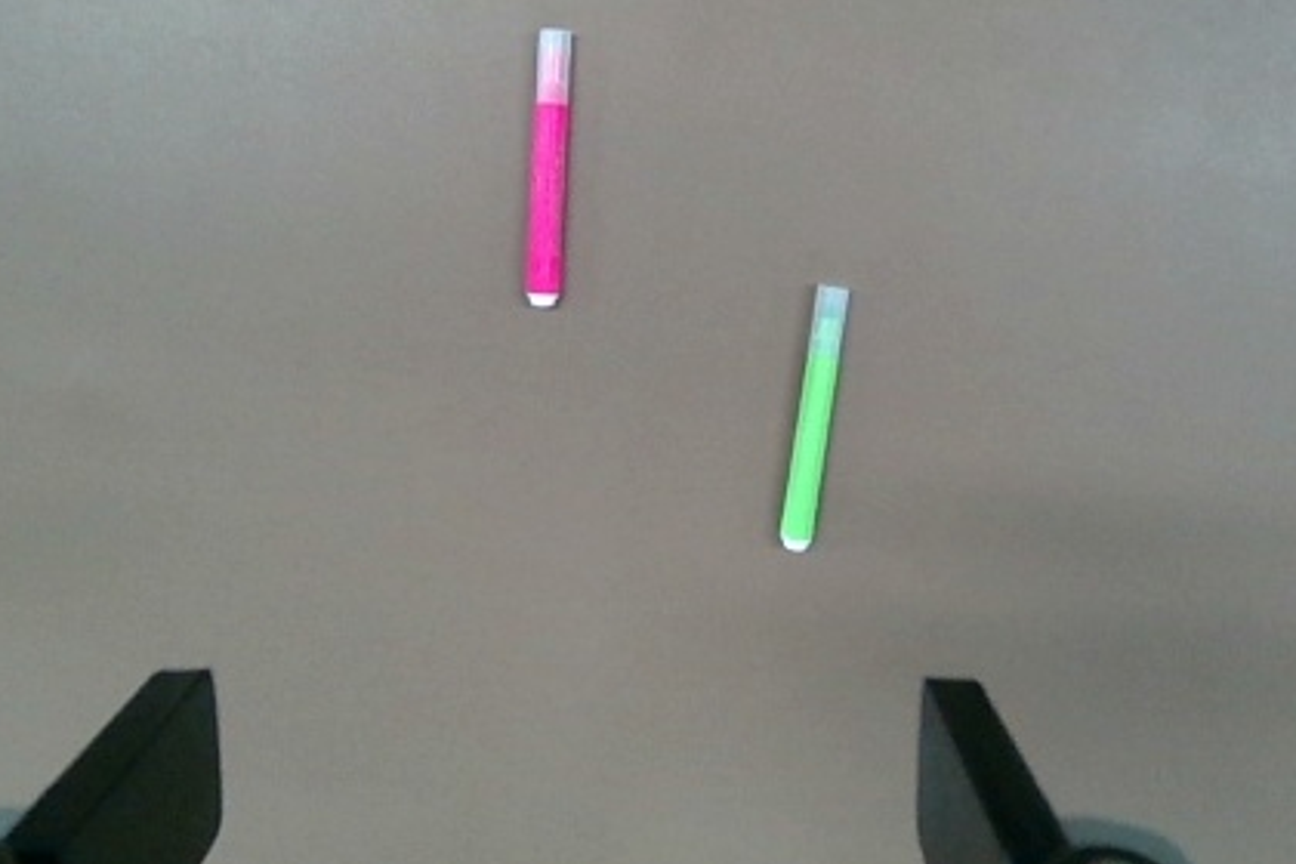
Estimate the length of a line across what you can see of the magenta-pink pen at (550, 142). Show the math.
Actual size ≈ 13.3 cm
Edge pixels: (543, 307), (555, 29)
Apparent size = √((555 - 543)² + (307 - 29)²) = 278 px
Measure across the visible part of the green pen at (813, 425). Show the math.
Actual size ≈ 13.2 cm
Edge pixels: (795, 551), (834, 288)
Apparent size = √((834 - 795)² + (551 - 288)²) = 266 px
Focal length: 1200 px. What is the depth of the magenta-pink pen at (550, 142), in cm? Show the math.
Depth = focal length · actual size / apparent size = 1200 · 13.3 / 278 = 57.4 cm
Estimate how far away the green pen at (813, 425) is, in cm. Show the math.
Depth = focal length · actual size / apparent size = 1200 · 13.2 / 266 = 59.5 cm
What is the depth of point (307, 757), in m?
0.605
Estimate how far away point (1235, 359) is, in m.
0.595
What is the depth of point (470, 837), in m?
0.610
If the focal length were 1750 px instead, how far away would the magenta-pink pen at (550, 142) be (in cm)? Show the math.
Depth = focal length · actual size / apparent size = 1750 · 13.3 / 278 = 83.7 cm
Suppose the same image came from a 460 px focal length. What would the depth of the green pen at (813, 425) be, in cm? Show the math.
Depth = focal length · actual size / apparent size = 460 · 13.2 / 266 = 22.8 cm
